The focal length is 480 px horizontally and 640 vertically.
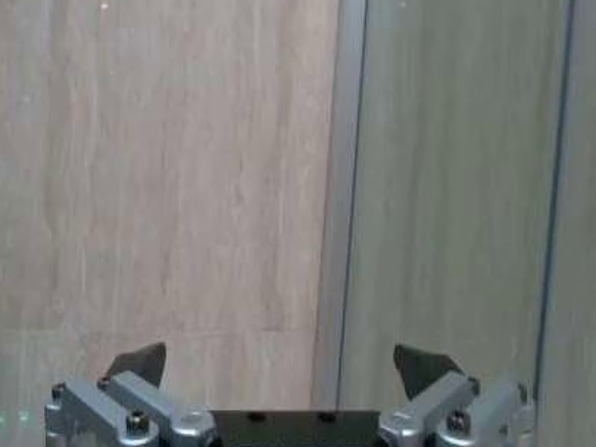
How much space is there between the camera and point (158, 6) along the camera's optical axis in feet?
2.18

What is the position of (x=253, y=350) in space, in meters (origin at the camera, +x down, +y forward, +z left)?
(0.151, 0.760, 0.072)

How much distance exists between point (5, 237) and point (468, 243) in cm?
58.8

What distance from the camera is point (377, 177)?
745mm

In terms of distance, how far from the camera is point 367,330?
29.56 inches

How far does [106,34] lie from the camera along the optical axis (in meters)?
0.64

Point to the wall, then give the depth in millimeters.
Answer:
(164, 134), 681 millimeters

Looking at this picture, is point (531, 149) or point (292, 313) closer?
point (531, 149)

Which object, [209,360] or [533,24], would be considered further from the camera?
[209,360]

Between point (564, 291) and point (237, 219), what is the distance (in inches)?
17.43

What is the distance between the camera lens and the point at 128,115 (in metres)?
0.66

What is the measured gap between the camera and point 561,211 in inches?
17.26

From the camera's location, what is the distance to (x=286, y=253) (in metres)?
0.77

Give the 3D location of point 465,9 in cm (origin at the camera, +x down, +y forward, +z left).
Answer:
(-19.3, 58.5, -20.0)

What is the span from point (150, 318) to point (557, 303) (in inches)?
20.27

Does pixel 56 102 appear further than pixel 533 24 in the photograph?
Yes

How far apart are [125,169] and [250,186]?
7.42 inches

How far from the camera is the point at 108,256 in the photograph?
2.184ft
